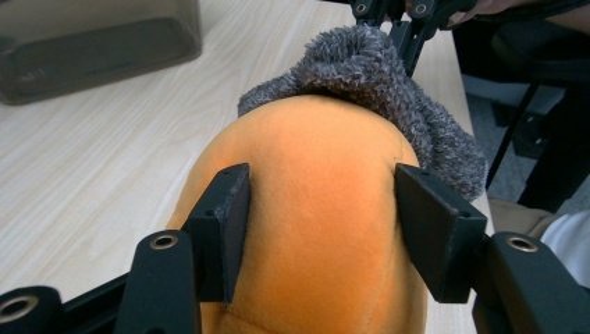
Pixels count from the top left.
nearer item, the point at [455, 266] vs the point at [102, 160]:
the point at [455, 266]
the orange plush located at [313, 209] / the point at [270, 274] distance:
0.8 inches
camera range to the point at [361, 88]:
5.0 inches
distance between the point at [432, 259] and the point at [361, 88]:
3.0 inches
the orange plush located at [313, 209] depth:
3.4 inches
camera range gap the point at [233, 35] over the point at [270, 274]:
11.2 inches
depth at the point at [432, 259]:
2.9 inches
